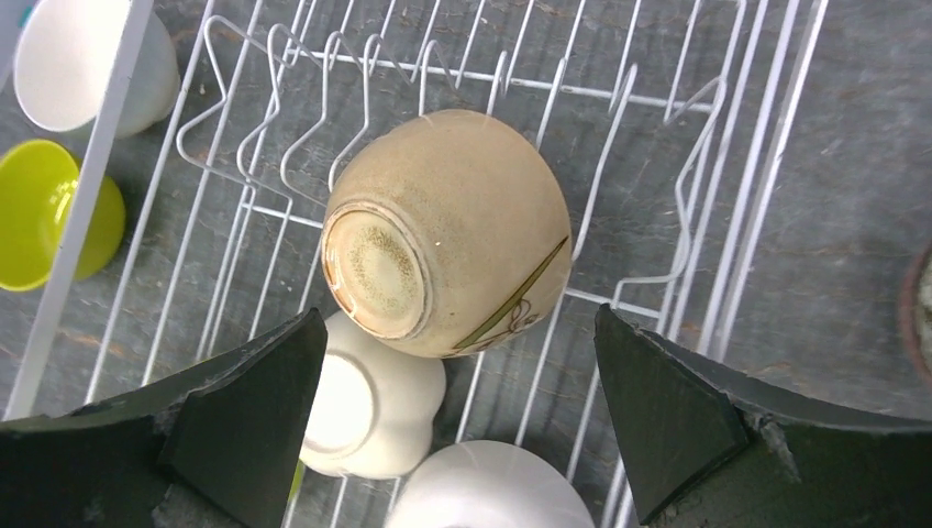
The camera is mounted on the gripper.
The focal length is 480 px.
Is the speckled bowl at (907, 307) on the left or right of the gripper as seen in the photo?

right

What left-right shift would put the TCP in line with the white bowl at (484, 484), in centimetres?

right: 1.1

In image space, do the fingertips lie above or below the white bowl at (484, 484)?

above

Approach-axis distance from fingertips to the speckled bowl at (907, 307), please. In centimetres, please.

2.6

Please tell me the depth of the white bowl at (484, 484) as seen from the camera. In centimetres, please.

21.4

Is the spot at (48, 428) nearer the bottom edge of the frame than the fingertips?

yes

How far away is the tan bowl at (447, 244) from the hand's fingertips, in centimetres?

3.5

